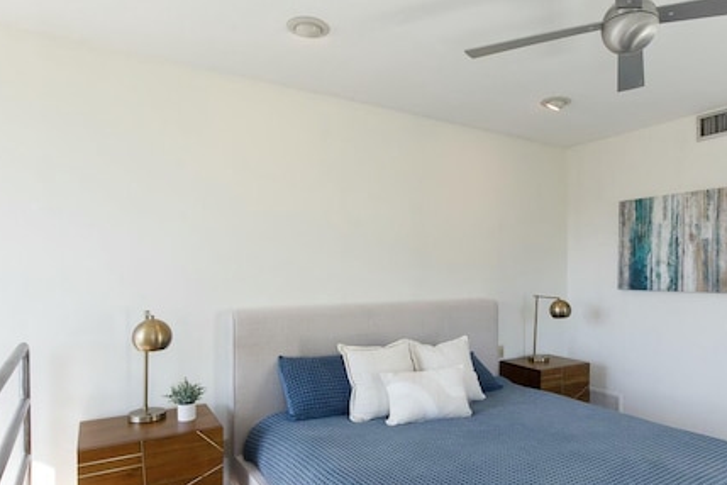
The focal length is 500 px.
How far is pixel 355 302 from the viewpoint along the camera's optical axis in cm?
340

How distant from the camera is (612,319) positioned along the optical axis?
4.05 metres

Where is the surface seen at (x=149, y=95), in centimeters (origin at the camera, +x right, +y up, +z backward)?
(-114, 79, -289)

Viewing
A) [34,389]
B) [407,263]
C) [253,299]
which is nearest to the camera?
[34,389]

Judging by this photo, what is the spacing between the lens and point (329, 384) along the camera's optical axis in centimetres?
278

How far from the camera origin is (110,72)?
9.23 ft

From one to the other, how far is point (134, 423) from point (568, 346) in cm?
351

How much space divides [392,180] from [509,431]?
193 cm

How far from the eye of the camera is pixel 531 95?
3.27 meters

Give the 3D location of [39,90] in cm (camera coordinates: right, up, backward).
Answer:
(-157, 73, -266)

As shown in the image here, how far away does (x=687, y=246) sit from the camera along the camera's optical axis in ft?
11.5

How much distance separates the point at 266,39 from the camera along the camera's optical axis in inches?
104

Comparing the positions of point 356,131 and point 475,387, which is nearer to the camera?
point 475,387

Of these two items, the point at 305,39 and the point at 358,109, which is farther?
the point at 358,109

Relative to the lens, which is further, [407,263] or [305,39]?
[407,263]

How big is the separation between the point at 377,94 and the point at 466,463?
233cm

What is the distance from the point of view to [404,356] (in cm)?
293

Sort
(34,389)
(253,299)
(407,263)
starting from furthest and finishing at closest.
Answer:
(407,263) > (253,299) > (34,389)

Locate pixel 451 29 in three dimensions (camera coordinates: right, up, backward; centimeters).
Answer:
(43, 102, -246)

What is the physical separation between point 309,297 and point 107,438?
52.9 inches

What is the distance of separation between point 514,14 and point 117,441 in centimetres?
262

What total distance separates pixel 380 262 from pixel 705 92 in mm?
2394

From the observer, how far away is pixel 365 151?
3.51 meters
